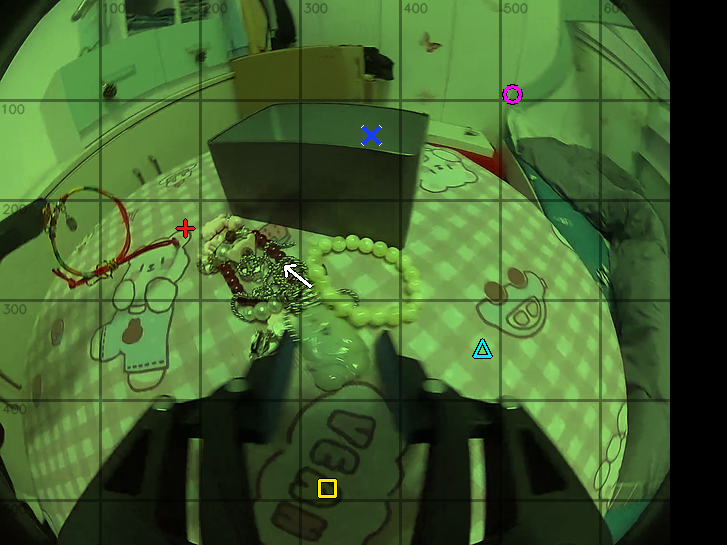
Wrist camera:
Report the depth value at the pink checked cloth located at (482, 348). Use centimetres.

approx. 11.8 cm

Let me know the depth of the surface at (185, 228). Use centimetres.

approx. 19.5 cm

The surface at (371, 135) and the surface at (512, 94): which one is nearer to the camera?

the surface at (371, 135)

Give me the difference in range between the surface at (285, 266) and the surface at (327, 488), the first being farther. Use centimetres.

approx. 7.2 cm

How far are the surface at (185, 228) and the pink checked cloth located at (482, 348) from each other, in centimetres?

approx. 23.4 cm

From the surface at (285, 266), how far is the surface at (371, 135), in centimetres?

approx. 13.5 cm

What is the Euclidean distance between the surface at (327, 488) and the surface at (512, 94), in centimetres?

approx. 168.8 cm

